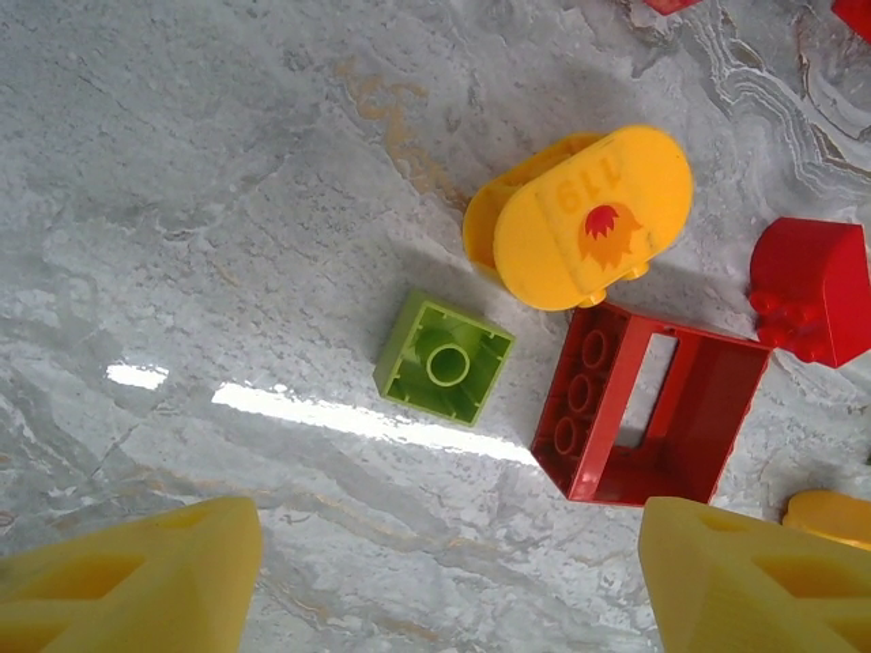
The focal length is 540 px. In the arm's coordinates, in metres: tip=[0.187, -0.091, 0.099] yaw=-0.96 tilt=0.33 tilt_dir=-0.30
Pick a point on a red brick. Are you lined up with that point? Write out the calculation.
Red brick: pixel (810, 289)
Going straight down, the gripper lands at: (389, 391)
Gap right in the picture ≈ 0.144 m
Gap up in the picture ≈ 0.024 m
Picture right, in the arm's axes = (cos(yaw), sin(yaw)) = (cos(-0.96), sin(-0.96)) = (0.574, -0.819)
Picture up, in the arm's axes = (-sin(yaw), cos(yaw)) = (0.819, 0.574)
Move = gap right × picture right + gap up × picture up = 0.144 × (0.574, -0.819) + 0.024 × (0.819, 0.574) = (0.102, -0.104) m
Target = tip + move = (0.187, -0.091) + (0.102, -0.104) = (0.289, -0.195) m
Distance to move = √(0.102² + (-0.104)²) = 0.146 m
Lined up (within 0.02 m)? 0.146 ≥ 0.02, so no
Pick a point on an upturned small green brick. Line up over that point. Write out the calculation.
Upturned small green brick: pixel (445, 358)
Going straight down, the gripper lands at: (389, 391)
Gap right in the picture ≈ 0.018 m
Gap up in the picture ≈ 0.007 m
Picture right, in the arm's axes = (cos(yaw), sin(yaw)) = (cos(-0.96), sin(-0.96)) = (0.574, -0.819)
Picture up, in the arm's axes = (-sin(yaw), cos(yaw)) = (0.819, 0.574)
Move = gap right × picture right + gap up × picture up = 0.018 × (0.574, -0.819) + 0.007 × (0.819, 0.574) = (0.016, -0.011) m
Target = tip + move = (0.187, -0.091) + (0.016, -0.011) = (0.203, -0.102) m
Distance to move = √(0.016² + (-0.011)²) = 0.019 m
Lined up already (within 0.02 m)? 0.019 < 0.02, so yes
